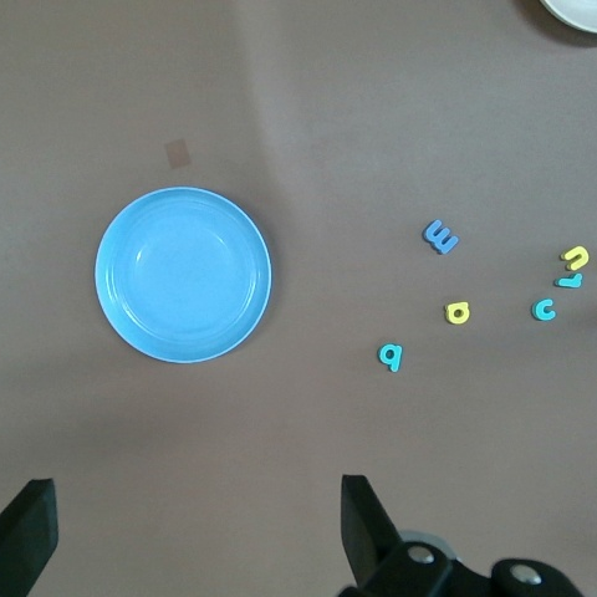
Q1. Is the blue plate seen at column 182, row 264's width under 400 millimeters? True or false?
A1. True.

